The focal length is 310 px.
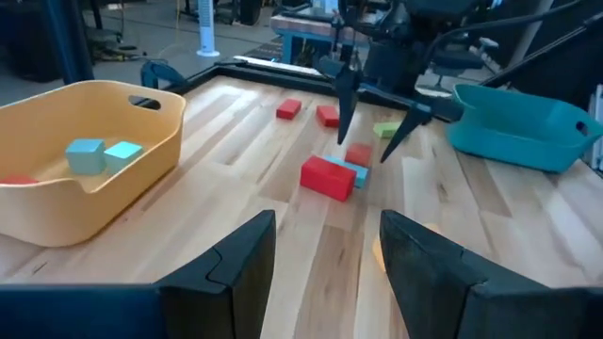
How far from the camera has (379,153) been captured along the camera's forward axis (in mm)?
468

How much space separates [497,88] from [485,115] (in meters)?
0.05

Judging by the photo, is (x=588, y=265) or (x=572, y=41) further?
(x=572, y=41)

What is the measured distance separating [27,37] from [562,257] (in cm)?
357.3

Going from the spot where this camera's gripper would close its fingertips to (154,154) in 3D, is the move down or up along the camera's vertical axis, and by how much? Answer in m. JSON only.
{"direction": "up", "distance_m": 0.037}

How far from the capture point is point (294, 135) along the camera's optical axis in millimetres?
488

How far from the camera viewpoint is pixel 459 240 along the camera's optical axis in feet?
1.07

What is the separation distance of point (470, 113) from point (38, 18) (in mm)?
3360

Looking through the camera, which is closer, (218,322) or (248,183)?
(218,322)

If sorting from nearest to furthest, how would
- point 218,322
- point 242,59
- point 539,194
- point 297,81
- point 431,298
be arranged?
point 218,322 < point 431,298 < point 539,194 < point 297,81 < point 242,59

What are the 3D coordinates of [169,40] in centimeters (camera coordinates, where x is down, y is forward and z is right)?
(-185.5, 425.1, -188.5)

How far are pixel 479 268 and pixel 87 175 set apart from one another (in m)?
0.39

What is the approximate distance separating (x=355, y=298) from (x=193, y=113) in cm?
40.2

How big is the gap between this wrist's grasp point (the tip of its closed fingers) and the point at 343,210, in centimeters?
24.2

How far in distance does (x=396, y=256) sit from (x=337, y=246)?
0.21 metres

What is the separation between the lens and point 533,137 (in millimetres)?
554

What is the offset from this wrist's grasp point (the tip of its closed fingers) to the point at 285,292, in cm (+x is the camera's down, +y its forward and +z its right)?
(8.1, 14.3, -2.5)

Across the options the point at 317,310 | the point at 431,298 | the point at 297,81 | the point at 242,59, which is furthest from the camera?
the point at 242,59

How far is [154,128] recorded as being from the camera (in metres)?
0.39

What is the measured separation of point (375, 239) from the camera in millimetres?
313

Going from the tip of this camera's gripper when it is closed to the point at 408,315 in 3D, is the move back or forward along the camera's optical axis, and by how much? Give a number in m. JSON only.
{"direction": "back", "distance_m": 0.025}

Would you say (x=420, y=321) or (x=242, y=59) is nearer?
(x=420, y=321)

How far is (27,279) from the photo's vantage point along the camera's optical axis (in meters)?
0.24

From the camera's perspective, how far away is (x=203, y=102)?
22.06 inches

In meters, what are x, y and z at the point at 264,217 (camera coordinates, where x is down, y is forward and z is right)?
(0.014, 0.098, -0.013)

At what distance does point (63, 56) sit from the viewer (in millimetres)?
1528

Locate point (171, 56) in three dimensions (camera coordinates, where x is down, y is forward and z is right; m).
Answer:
(-1.399, 3.650, -1.594)
